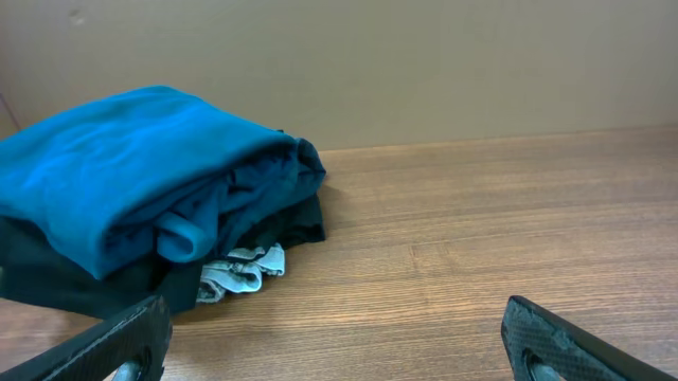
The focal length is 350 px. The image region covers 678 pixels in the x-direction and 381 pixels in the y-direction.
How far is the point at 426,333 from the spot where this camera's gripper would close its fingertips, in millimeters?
218

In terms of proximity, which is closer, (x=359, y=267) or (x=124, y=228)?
(x=124, y=228)

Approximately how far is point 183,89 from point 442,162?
0.434 m

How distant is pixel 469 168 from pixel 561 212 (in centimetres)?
14.4

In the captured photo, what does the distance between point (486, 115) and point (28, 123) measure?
0.789 meters

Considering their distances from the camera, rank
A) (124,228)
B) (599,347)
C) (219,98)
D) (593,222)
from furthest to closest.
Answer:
1. (219,98)
2. (593,222)
3. (124,228)
4. (599,347)

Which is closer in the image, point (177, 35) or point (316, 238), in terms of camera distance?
point (316, 238)

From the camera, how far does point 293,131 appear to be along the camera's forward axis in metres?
0.603

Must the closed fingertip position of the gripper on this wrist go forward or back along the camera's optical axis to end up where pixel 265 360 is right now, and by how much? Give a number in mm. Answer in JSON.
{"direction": "forward", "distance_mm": 177}

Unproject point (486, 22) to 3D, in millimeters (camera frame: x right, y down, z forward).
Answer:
(221, -254, 513)

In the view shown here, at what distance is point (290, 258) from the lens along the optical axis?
0.373 metres

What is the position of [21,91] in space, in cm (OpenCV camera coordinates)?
(-51.5, -16.1, 55.1)

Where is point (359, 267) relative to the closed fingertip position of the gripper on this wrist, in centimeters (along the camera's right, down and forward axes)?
(2.1, 4.5, 26.1)

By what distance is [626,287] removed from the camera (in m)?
0.308

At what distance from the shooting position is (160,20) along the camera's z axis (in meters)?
0.500

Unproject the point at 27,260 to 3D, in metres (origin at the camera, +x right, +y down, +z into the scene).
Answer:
(-0.235, 0.052, 0.256)

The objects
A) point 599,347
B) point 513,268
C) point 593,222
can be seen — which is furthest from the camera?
point 593,222

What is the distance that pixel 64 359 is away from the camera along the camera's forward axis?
0.201 ft

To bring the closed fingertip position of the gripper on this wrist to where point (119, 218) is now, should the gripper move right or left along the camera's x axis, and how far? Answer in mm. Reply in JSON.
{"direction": "left", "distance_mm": 141}

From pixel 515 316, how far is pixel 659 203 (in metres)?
0.470

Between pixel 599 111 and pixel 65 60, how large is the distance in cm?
88.3

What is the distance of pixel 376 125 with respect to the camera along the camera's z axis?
0.600 metres

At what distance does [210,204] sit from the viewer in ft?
0.936

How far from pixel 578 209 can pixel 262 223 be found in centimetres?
37.5

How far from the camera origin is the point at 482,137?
615 millimetres

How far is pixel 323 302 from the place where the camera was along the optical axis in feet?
1.046
